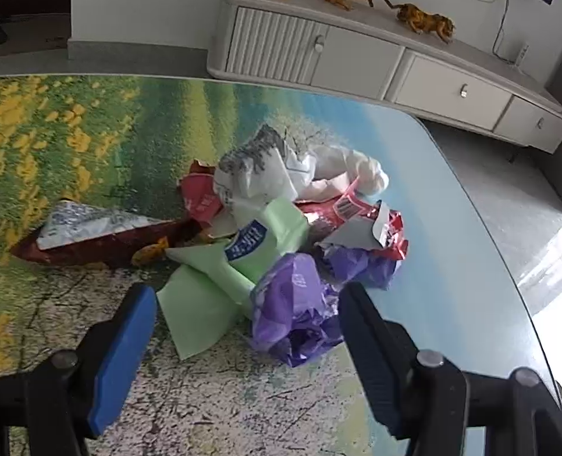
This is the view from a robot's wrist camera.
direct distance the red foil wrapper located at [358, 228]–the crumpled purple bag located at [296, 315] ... 79 mm
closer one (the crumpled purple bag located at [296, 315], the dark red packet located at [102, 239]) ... the crumpled purple bag
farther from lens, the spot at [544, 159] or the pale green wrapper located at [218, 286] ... the spot at [544, 159]
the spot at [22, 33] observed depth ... 1258 mm
